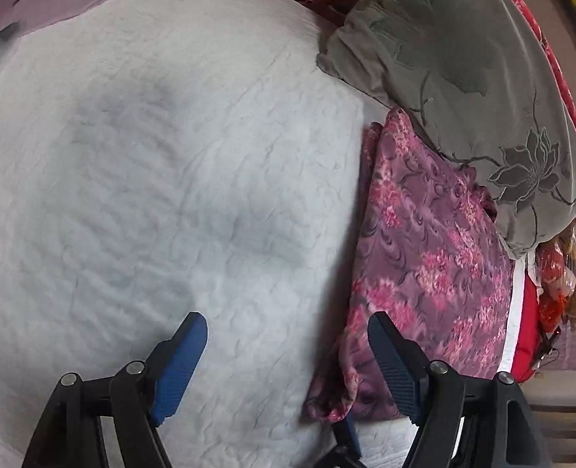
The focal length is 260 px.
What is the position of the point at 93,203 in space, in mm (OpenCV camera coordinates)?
(-107, -18, 111)

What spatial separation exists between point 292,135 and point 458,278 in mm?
209

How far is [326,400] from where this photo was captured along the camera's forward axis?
147 mm

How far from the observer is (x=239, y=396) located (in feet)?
0.426

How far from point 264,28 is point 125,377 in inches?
11.62

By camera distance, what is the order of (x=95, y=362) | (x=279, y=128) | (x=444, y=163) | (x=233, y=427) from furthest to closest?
(x=444, y=163), (x=279, y=128), (x=233, y=427), (x=95, y=362)

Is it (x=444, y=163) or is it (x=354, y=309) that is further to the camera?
(x=444, y=163)

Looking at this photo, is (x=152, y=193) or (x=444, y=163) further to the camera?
(x=444, y=163)

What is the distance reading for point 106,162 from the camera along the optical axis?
118 millimetres

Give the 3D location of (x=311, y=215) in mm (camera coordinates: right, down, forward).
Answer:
(16, -13, 176)

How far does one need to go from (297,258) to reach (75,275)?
0.136 meters

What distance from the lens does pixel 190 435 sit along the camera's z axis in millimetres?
112

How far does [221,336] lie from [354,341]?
0.082m

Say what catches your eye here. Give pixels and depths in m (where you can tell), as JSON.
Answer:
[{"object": "white quilted bed cover", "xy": [154, 183], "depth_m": 0.130}, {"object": "grey flower-print pillow", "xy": [487, 100]}]

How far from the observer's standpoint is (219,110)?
158mm

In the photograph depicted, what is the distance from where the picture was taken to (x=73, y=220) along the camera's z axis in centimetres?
10.4

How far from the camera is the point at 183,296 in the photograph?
127 mm

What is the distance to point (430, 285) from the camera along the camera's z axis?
18.9 centimetres
